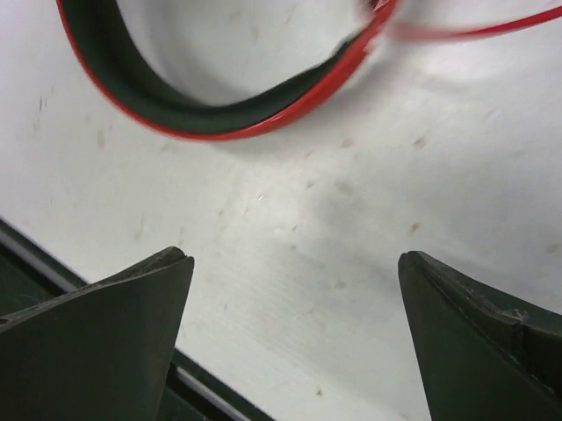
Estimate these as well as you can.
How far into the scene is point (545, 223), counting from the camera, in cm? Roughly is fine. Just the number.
17
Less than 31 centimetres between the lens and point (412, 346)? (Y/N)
Y.
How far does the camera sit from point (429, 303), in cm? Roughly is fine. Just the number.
11
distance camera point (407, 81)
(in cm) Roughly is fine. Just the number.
18
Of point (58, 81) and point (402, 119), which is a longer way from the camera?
point (58, 81)
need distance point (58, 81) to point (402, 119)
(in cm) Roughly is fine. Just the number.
24
